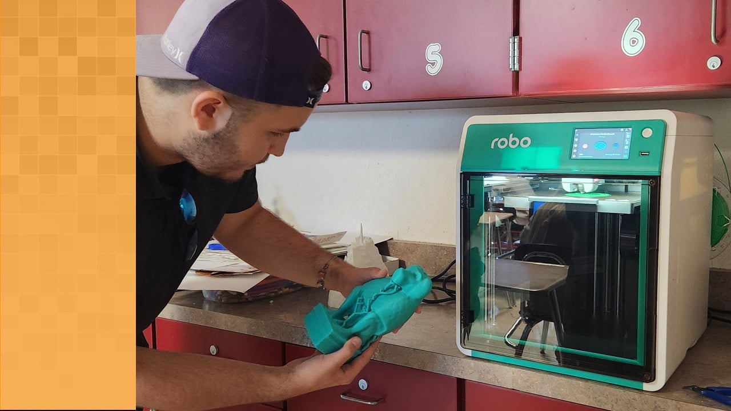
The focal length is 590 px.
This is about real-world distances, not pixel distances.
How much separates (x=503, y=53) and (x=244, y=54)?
0.73 metres

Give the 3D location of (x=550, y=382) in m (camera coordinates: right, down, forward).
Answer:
(0.37, 0.35, 1.18)

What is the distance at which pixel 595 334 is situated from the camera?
1.17 metres

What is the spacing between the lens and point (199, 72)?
91 cm

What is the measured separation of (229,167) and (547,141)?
0.62 m

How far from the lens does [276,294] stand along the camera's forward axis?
5.85 ft

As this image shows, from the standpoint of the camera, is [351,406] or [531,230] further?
[351,406]

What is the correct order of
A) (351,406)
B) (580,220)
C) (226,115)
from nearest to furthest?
(226,115) → (580,220) → (351,406)

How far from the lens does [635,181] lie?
108cm

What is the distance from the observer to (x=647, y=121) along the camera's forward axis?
3.58 ft

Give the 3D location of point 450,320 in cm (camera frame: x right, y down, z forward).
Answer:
(22, 30, 155)

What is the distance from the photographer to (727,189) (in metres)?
1.52

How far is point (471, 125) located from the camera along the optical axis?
1.29 metres

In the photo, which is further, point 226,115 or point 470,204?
point 470,204

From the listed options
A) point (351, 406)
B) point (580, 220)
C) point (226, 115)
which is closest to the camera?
point (226, 115)

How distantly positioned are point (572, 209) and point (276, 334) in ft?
2.65

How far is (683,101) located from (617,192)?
2.03ft

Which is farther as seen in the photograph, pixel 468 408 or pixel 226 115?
pixel 468 408

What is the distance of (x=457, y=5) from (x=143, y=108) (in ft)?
2.60

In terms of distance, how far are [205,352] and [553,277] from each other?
100 centimetres

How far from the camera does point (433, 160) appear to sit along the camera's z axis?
1.95 metres

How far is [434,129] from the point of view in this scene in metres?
1.94

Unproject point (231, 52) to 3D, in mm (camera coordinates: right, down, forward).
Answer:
(-200, -228, 886)
